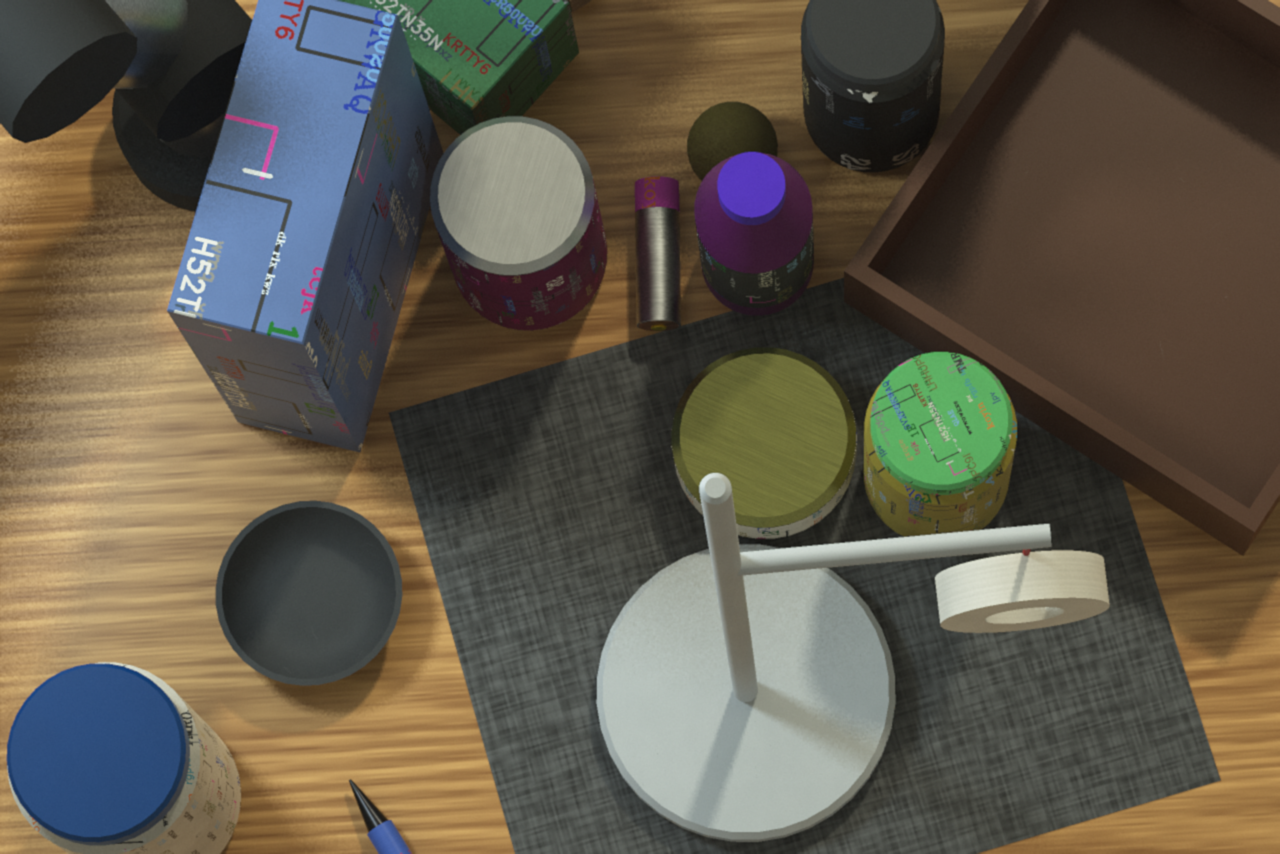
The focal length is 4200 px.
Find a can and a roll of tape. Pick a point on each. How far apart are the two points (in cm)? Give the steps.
Can: pixel (520, 222), depth ≈ 187.5 cm
Roll of tape: pixel (1022, 591), depth ≈ 164.7 cm
Difference across the image ≈ 25.6 cm
Depth difference = 187.5 − 164.7 = 22.8 cm
Straight-line distance = √(difference across the image² + depth difference²) = √(25.6² + 22.8²) = 34.3 cm
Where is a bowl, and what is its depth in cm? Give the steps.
Location: (308, 593)
Edges: (215, 593), (401, 593)
Span in pixels = 401 − 215 = 186 px
Actual span ≈ 8.6 cm
Distance from the camera = focal length × actual span ÷ span in pixels = 4200 × 8.6 ÷ 186 = 194.2 cm
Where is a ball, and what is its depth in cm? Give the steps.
Location: (728, 135)
Edges: (687, 149), (770, 122)
Span in pixels = √((770 − 687)² + (149 − 122)²) = 87 px
Actual span ≈ 4.1 cm
Distance from the camera = focal length × actual span ÷ span in pixels = 4200 × 4.1 ÷ 87 = 197.9 cm
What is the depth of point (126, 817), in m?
1.78
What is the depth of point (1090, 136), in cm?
198.1
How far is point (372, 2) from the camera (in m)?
1.94
